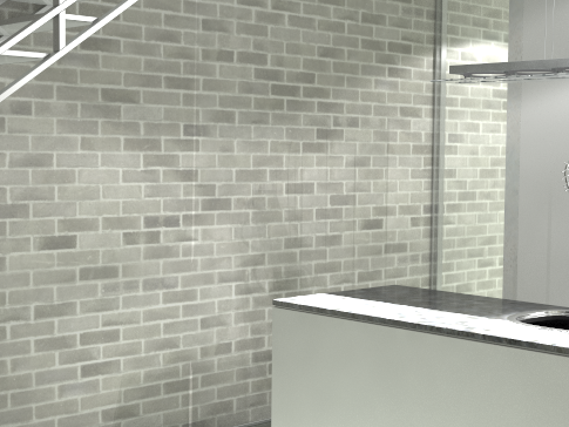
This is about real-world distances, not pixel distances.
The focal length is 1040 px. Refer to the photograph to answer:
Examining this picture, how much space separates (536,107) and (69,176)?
8.93ft

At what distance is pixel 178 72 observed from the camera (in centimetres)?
595

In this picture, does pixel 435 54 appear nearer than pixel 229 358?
No

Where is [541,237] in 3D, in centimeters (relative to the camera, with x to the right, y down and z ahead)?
(152, 14, 612)

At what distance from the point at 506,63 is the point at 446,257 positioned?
9.46 ft

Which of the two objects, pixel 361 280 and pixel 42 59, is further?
pixel 361 280

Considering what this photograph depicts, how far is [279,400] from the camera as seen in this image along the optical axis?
16.5 ft

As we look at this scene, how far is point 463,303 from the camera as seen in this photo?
4962 mm

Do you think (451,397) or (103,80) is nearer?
(451,397)

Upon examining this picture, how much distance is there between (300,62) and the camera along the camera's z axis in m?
6.60

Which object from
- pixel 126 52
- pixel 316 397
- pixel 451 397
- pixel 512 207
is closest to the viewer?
pixel 451 397

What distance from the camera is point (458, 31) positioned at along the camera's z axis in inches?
288

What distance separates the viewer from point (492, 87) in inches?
281

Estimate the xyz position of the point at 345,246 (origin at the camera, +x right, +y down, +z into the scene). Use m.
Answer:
(0.41, 0.22, 6.96)

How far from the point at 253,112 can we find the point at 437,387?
2584 millimetres

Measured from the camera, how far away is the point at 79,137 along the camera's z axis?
554cm

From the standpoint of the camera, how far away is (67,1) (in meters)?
4.41

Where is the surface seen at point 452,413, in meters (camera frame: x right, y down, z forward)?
(0.69, 0.82, 4.25)

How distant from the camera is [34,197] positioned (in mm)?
5376

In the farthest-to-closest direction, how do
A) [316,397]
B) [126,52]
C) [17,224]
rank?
[126,52] → [17,224] → [316,397]

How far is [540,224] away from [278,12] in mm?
2057

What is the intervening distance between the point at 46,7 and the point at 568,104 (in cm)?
294

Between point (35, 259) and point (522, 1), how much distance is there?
10.4ft
